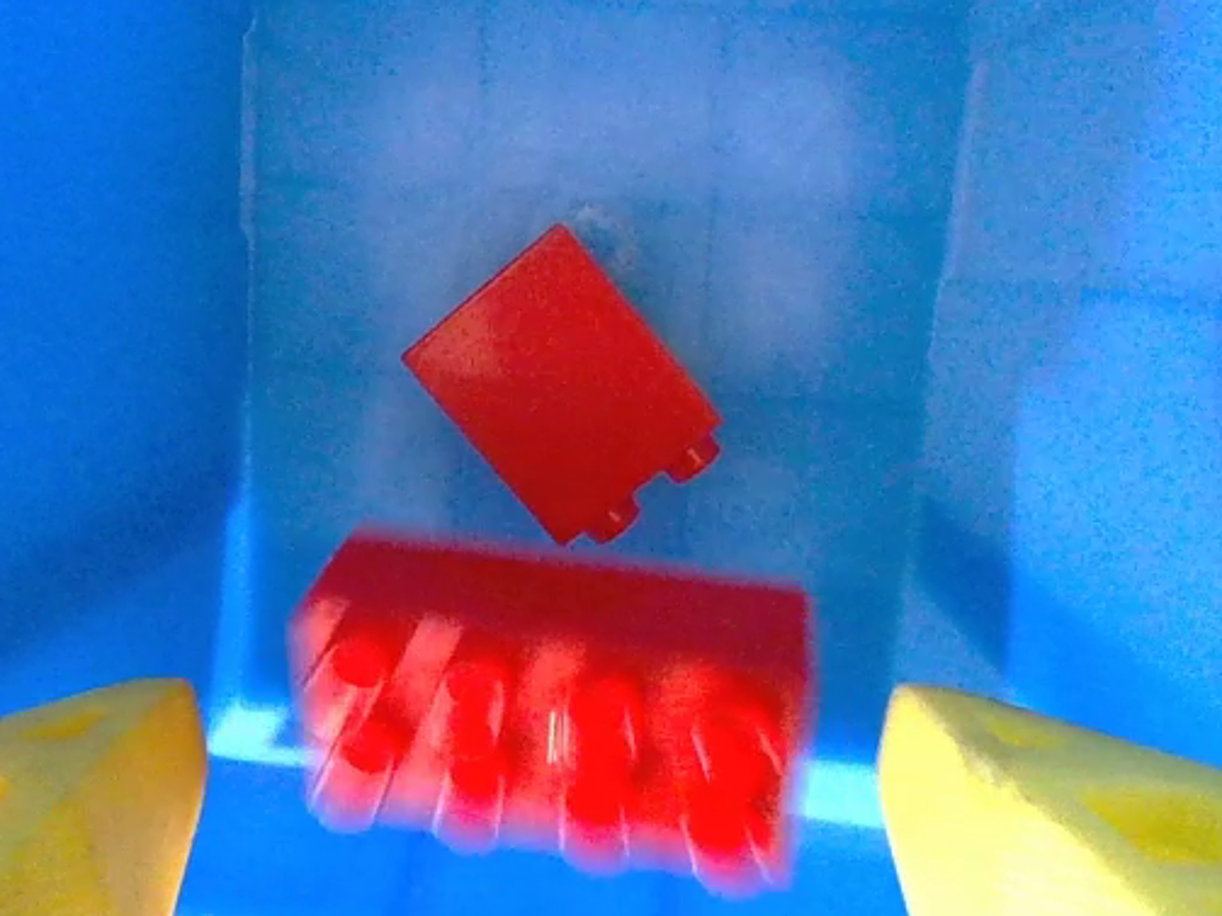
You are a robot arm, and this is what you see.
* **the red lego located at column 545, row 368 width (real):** 37 millimeters
